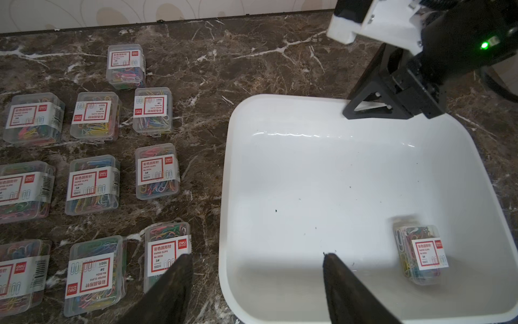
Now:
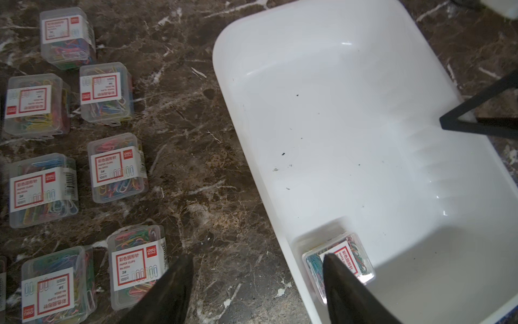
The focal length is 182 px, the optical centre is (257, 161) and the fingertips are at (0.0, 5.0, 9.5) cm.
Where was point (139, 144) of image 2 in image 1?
[176, 153]
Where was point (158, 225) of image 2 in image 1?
[187, 223]
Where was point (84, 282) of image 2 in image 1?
[120, 268]
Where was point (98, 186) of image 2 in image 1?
[141, 184]
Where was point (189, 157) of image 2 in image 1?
[216, 167]
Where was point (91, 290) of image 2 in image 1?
[123, 277]
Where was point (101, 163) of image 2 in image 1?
[146, 166]
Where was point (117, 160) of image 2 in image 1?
[159, 164]
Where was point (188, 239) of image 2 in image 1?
[211, 238]
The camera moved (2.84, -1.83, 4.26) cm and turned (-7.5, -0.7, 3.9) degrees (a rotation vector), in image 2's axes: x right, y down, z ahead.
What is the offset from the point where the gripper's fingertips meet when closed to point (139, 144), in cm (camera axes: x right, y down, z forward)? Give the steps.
In image 1: (176, 153)
Lens distortion: small
Without the rotation = (176, 153) rotated by (7.5, 0.7, -3.9) degrees = (176, 135)
Parallax in x = 176 - 139 = 37 px
Pixels from centre = 176 - 257 = -81 px
Depth = (focal length * move right - pixels from centre * move ahead) / parallax = (182 * 2.84 - (-81) * 4.26) / 37 = (516.88 - (-345.06)) / 37 = 861.94 / 37 = 23.3 cm
Right of the camera = (x - centre x) * depth / focal length = (139 - 257) * 23.3 / 182 = -15.1 cm
Down from the camera = (y - centre y) * depth / focal length = (144 - 161) * 23.3 / 182 = -2.2 cm
From the fingertips = (right, down, depth) - fingertips = (-15.1, -2.2, 23.3) - (0.0, 5.0, 9.5) = (-15.1, -7.2, 13.8) cm
Would closing now pinch that exact spot? no
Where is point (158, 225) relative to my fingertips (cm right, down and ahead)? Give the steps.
In image 1: (187, 223)
Lens distortion: small
Without the rotation = (187, 223) rotated by (7.5, 0.7, -3.9) degrees = (195, 202)
Parallax in x = 195 - 158 = 37 px
Pixels from centre = 195 - 257 = -62 px
Depth = (focal length * move right - pixels from centre * move ahead) / parallax = (182 * 2.84 - (-62) * 4.26) / 37 = (516.88 - (-264.12)) / 37 = 781 / 37 = 21.1 cm
Right of the camera ≈ -11.4 cm
Down from the camera ≈ 6.9 cm
From the fingertips = (right, down, depth) - fingertips = (-11.4, 6.9, 21.1) - (0.0, 5.0, 9.5) = (-11.4, 1.9, 11.6) cm
Would closing now pinch that exact spot? no
